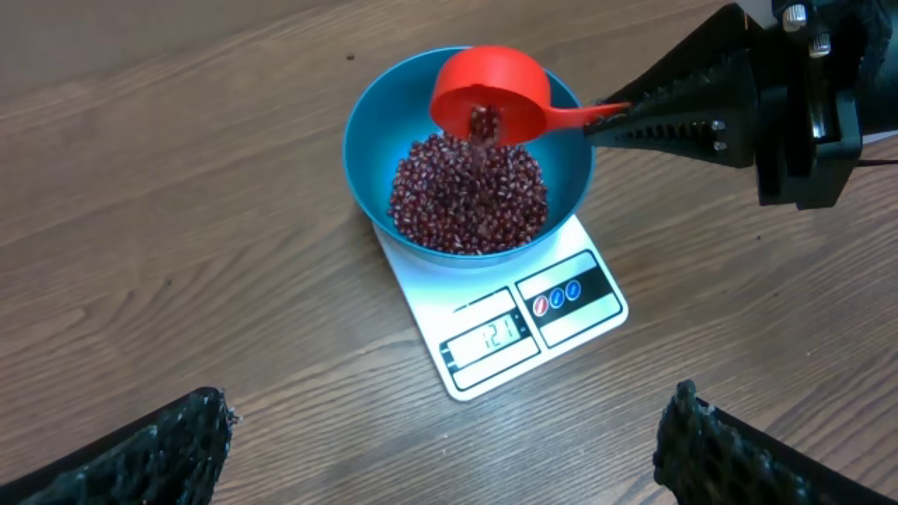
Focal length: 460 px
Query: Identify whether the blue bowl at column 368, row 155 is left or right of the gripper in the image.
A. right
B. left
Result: B
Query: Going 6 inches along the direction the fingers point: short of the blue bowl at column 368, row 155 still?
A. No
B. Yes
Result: B
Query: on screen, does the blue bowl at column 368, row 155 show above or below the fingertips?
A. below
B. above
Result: B
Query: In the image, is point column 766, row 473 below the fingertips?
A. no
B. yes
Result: B
